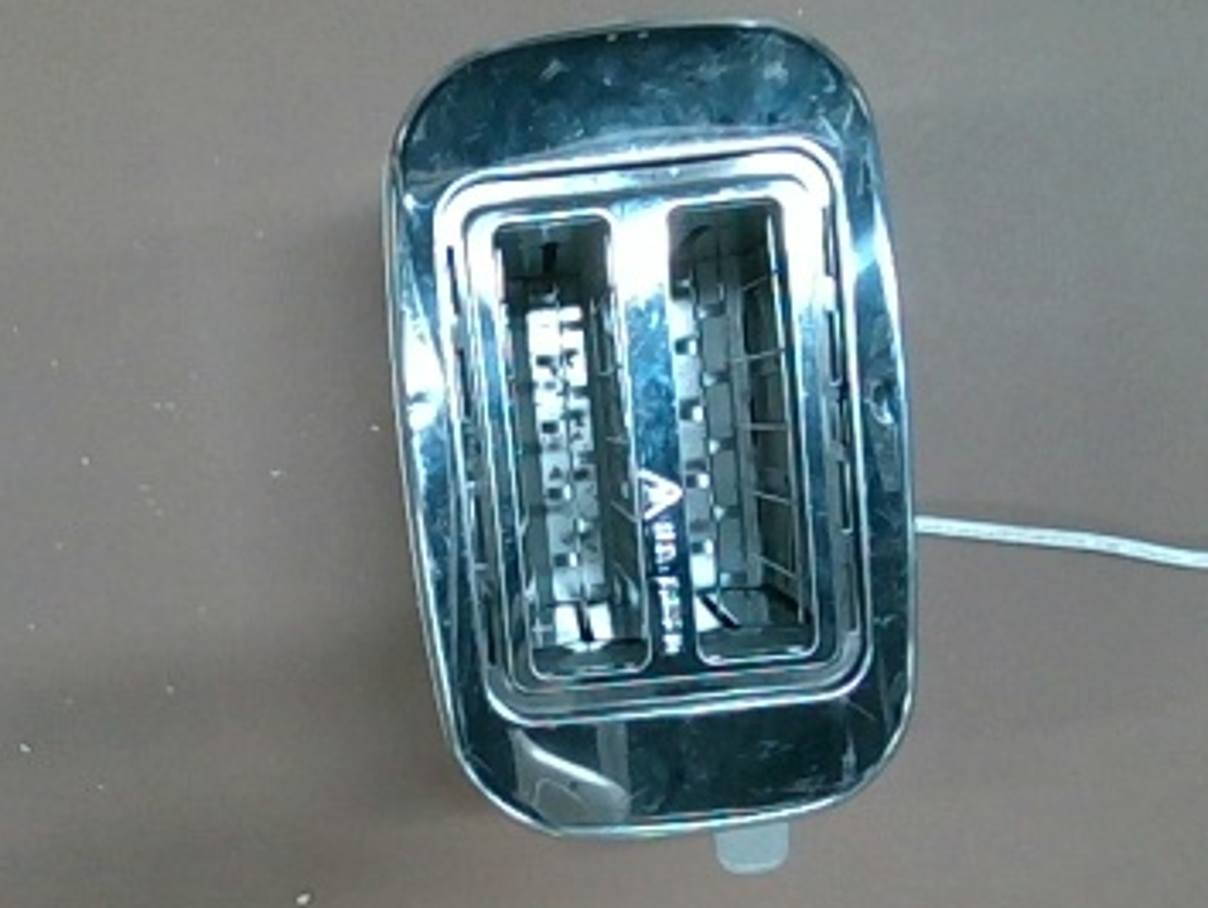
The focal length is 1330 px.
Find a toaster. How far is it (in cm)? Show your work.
Pixel: (650, 424)
Edges: (614, 29), (694, 827)
Span in the image = √((694 − 614)² + (827 − 29)²) = 802 px
True span ≈ 24.4 cm
Distance from the camera = focal length × true span ÷ span in the image = 1330 × 24.4 ÷ 802 = 40.5 cm
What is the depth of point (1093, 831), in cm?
59.4
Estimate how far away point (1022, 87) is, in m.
0.556
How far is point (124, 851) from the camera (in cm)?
61.1
